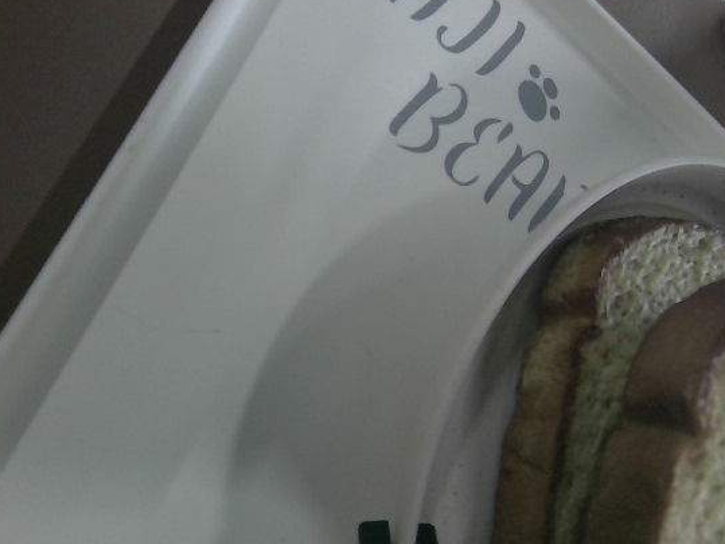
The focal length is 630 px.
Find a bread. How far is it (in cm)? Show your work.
Pixel: (628, 268)
Endpoints: (497, 501), (689, 223)
Span in pixels = √((689 − 497)² + (501 − 223)²) = 338 px
Physical span ≈ 9.2 cm
Distance = focal length × physical span ÷ span in pixels = 630 × 9.2 ÷ 338 = 17.1 cm
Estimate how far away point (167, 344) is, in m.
0.152
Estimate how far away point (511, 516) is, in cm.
15.8
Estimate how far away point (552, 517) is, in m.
0.149
